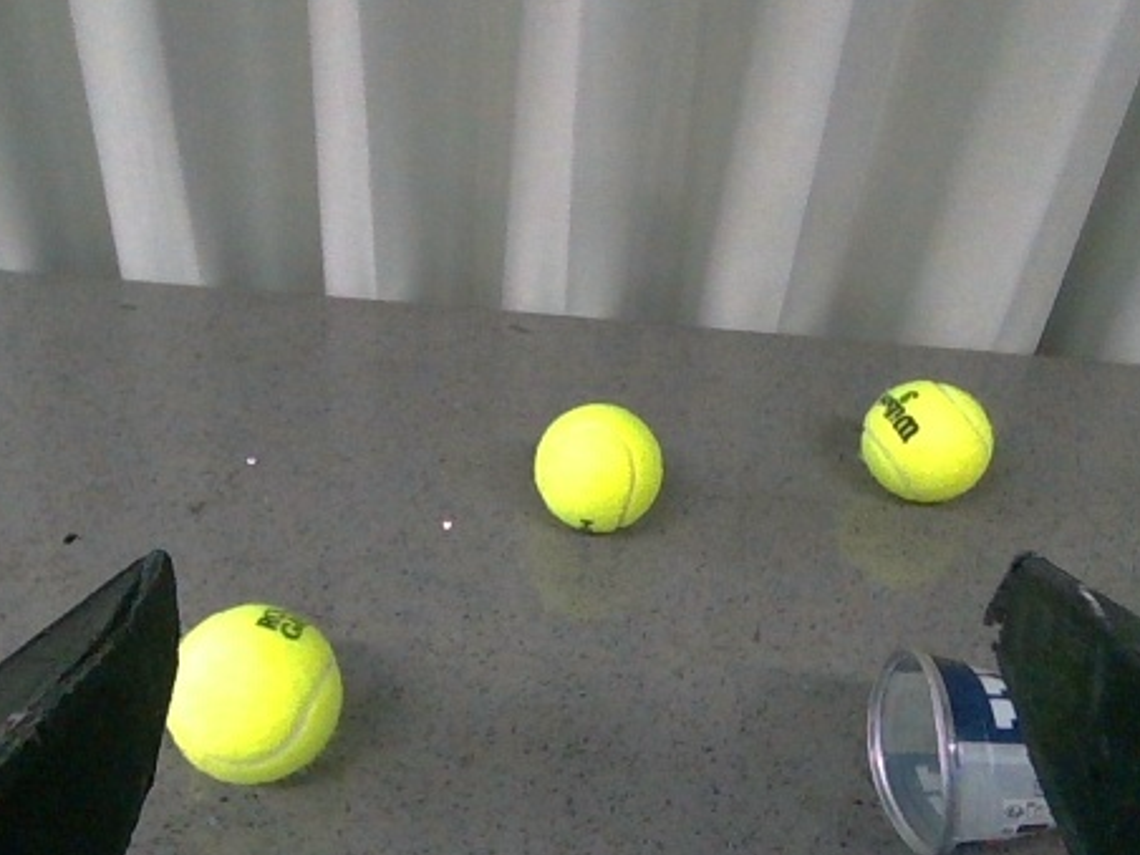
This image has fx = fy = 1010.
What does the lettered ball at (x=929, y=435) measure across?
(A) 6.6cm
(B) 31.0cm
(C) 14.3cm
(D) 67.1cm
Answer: (A)
